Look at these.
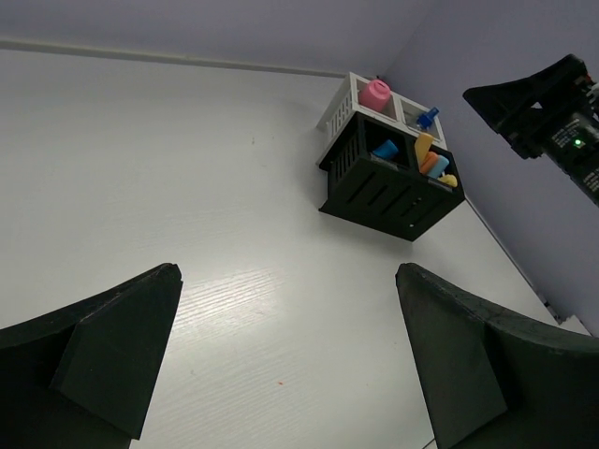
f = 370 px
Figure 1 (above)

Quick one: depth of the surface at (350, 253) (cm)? 56.7 cm.
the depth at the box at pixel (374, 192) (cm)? 54.6 cm.
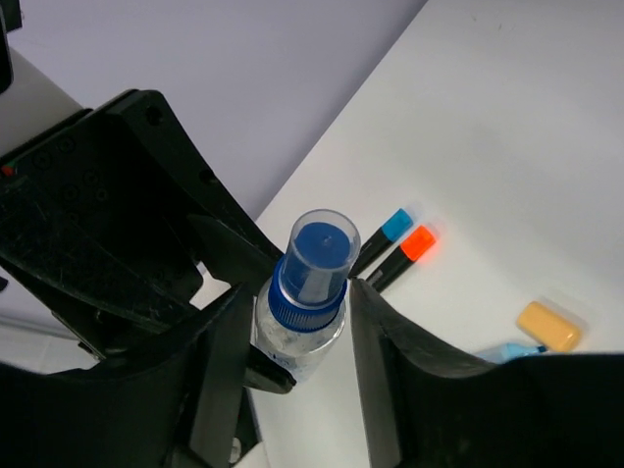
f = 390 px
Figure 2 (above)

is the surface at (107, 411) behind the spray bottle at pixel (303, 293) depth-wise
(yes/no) No.
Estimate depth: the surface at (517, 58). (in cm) 43.1 cm.
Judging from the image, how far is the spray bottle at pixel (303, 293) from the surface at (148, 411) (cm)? 5.6 cm.
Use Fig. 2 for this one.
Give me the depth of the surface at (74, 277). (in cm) 12.8 cm.
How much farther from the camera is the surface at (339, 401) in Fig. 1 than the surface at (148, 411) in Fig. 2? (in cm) 37.1 cm.
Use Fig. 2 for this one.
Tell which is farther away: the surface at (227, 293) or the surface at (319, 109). The surface at (319, 109).
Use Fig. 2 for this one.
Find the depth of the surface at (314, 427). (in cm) 42.8 cm.
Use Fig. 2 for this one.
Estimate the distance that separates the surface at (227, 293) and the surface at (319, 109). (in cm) 59.5 cm.
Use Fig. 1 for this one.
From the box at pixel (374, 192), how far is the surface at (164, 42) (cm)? 45.5 cm.
